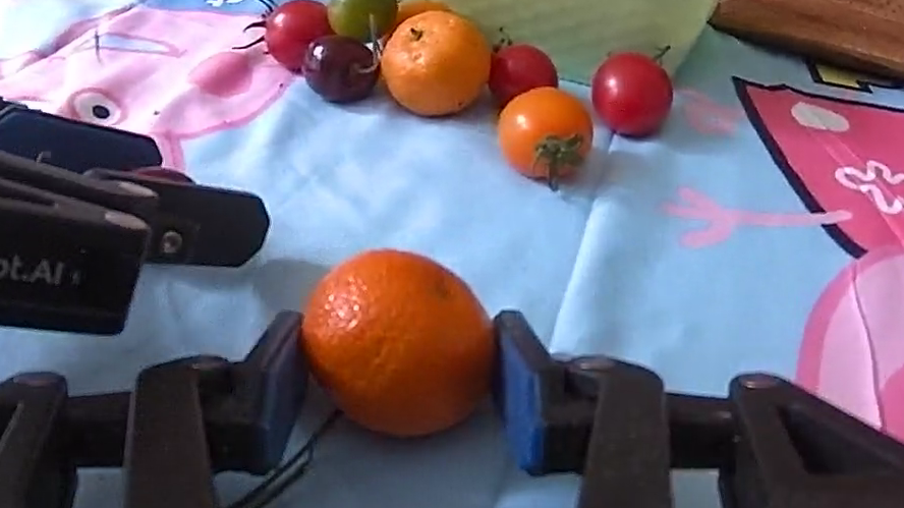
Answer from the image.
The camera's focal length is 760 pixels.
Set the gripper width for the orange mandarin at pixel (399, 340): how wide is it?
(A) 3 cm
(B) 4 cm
A
